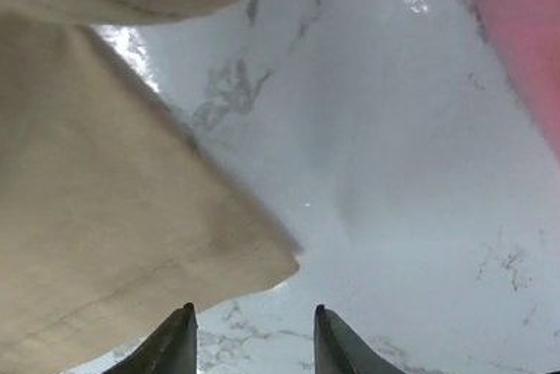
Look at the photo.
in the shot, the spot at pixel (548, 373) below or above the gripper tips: below
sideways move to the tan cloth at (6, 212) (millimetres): left 71
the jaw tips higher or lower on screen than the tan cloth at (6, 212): lower
